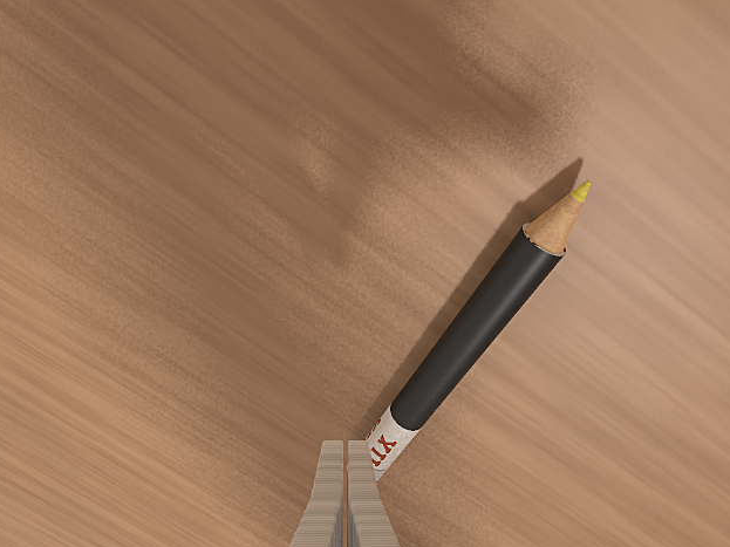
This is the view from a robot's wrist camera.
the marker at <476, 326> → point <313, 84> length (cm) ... 8.4
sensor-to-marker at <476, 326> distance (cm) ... 17.0
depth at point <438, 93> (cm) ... 14.9
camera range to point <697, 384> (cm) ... 17.9
